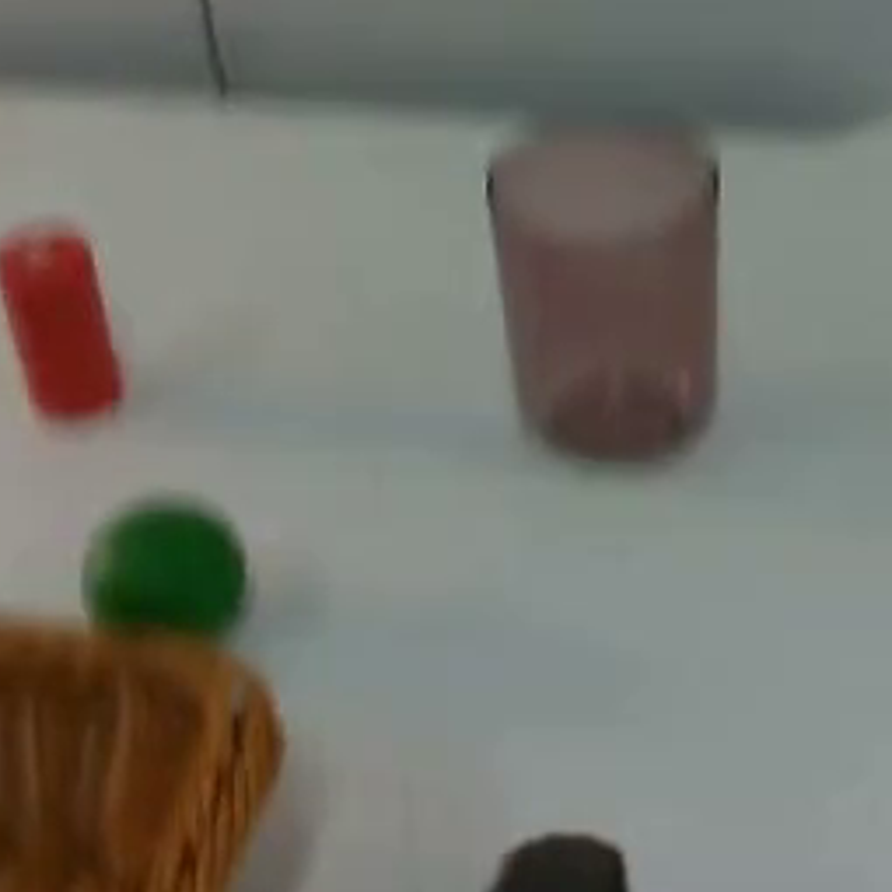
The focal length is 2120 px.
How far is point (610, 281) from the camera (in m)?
0.61
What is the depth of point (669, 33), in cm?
84.6
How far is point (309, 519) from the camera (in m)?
0.66
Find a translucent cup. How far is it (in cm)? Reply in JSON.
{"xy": [613, 243], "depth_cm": 60.1}
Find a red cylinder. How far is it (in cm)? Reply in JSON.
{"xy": [47, 278], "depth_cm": 66.0}
